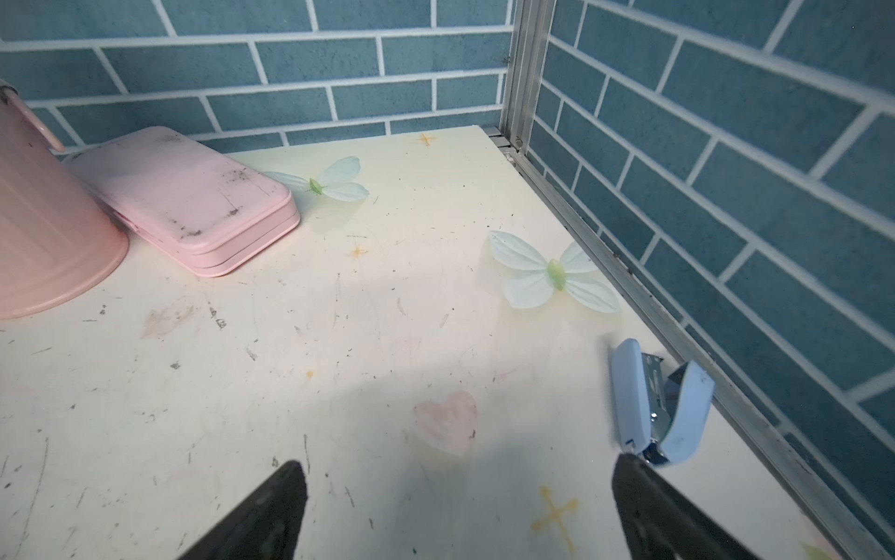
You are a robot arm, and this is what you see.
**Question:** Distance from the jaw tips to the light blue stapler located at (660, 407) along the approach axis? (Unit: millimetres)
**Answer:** Approximately 59 mm.

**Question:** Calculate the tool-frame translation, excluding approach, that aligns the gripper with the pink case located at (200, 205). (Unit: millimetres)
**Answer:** In gripper coordinates, pointing the fingers straight at the pink case located at (200, 205) calls for a shift of 188 mm to the left and 37 mm up.

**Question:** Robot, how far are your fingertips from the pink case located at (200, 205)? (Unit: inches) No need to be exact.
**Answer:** Looks like 10 in.

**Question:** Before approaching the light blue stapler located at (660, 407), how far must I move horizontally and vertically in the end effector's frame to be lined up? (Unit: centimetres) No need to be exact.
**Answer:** Shift 11 cm to the right and 4 cm down.

